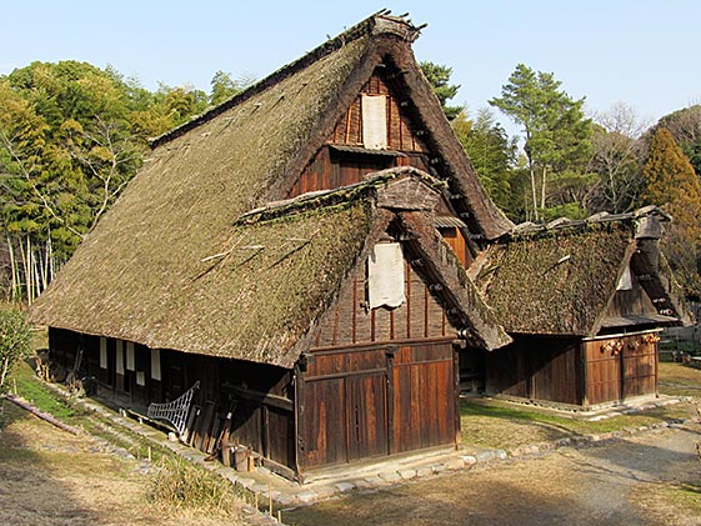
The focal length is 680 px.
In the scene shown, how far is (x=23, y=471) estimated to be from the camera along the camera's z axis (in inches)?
368

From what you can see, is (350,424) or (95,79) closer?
(350,424)

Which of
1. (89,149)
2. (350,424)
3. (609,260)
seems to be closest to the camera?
(350,424)

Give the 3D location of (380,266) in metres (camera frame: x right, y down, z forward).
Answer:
(0.46, 0.06, 10.52)

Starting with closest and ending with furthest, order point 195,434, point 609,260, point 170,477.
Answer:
point 170,477 → point 195,434 → point 609,260

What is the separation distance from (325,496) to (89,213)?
88.8 ft

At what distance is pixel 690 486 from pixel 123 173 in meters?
31.4

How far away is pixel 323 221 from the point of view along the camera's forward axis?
10567 millimetres

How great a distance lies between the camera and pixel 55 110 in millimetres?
32057

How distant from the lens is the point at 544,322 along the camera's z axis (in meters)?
15.6

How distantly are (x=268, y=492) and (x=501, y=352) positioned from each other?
9.81 meters

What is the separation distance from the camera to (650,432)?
1402 centimetres

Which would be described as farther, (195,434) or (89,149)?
(89,149)

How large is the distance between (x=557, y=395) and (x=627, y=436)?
2.72 meters

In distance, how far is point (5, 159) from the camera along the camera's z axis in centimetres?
3093

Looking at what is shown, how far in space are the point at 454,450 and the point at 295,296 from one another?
4201 mm

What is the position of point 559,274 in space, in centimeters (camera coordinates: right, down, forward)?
(501, 27, 1630)

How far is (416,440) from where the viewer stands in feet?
36.6

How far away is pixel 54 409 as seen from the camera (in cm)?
1639

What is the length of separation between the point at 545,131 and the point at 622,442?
30118 millimetres

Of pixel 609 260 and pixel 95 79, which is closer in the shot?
pixel 609 260

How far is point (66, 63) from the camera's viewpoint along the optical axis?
142 feet

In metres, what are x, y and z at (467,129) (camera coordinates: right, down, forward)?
(7.81, -8.89, 45.07)
